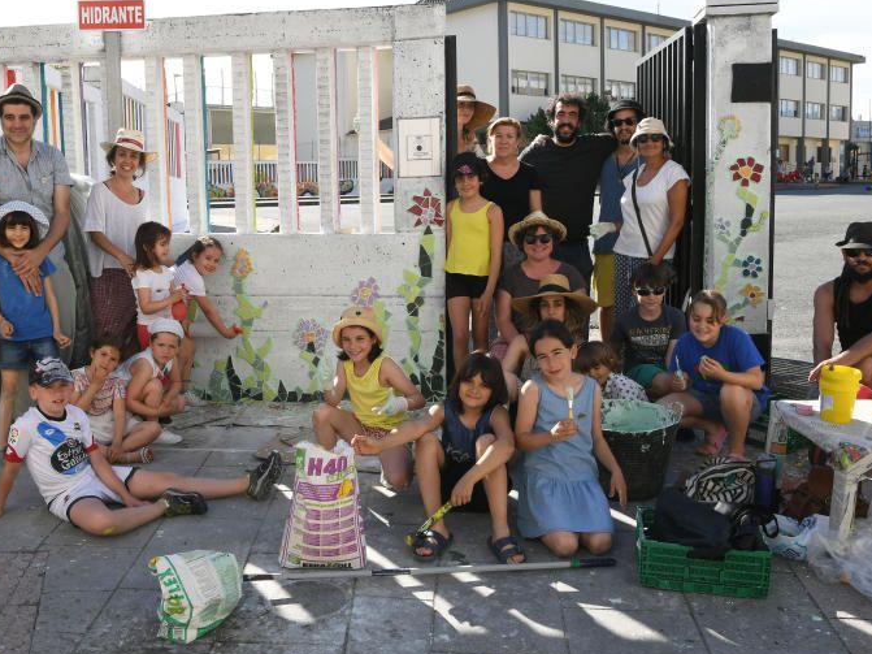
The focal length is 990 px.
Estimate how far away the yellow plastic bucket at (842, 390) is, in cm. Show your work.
Edges: (839, 364), (839, 423)
Physical span ≈ 25.0 cm
Apparent span = 423 − 364 = 59 px
Depth = focal length × physical span ÷ apparent span = 990 × 25.0 ÷ 59 = 419.5 cm
